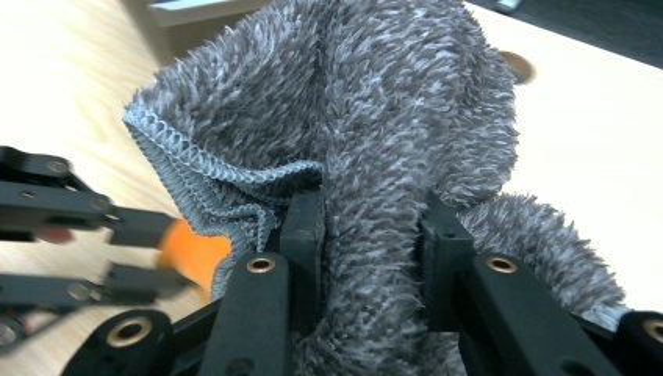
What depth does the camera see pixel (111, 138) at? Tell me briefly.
Approximately 27.8 cm.
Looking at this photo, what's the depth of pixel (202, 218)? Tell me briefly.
Depth: 9.4 cm.
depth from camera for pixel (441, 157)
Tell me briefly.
Maybe 9.3 cm.
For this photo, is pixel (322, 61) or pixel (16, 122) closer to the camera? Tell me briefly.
The closer one is pixel (322, 61).
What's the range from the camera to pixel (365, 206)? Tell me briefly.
It's roughly 8.0 cm from the lens.
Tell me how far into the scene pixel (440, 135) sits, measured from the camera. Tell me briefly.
It's about 8.5 cm away.
